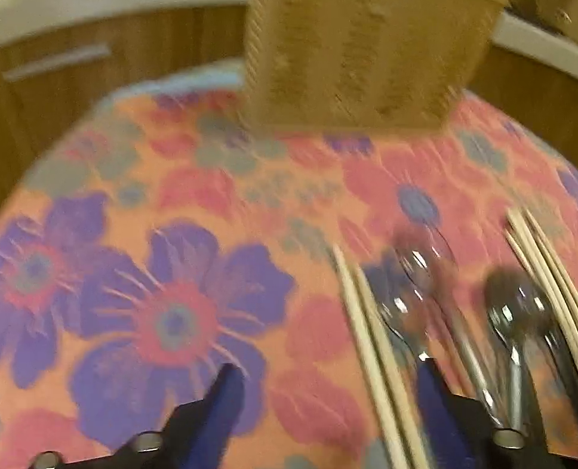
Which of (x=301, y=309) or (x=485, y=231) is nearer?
(x=301, y=309)

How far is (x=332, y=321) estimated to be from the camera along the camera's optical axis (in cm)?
17.5

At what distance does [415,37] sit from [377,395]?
235 millimetres

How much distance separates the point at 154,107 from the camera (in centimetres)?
28.3

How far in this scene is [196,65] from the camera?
41.5cm

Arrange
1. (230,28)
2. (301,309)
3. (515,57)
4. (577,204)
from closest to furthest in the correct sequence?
(301,309)
(577,204)
(230,28)
(515,57)

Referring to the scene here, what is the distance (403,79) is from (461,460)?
0.26 metres

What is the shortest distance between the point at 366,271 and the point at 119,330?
133mm

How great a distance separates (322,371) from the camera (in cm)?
15.8

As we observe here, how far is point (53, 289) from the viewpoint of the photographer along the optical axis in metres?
0.17

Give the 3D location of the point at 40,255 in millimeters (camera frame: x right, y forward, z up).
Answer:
(-145, 178, -7)

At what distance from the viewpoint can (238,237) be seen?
0.20m

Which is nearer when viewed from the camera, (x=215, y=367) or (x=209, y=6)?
(x=215, y=367)

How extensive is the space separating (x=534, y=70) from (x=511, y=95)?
71 mm

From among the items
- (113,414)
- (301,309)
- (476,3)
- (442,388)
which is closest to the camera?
(442,388)

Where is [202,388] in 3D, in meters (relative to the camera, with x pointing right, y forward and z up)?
(-0.039, 0.146, -0.065)

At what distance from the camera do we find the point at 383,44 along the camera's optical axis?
22.9 cm

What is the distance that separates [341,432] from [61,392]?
0.422ft

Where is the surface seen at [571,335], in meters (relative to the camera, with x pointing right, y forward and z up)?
(0.178, 0.176, -0.059)

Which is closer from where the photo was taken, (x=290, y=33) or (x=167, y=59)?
(x=290, y=33)

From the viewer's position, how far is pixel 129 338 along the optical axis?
6.14 inches

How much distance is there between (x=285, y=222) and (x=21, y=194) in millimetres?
187

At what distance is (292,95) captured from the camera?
25.4 cm
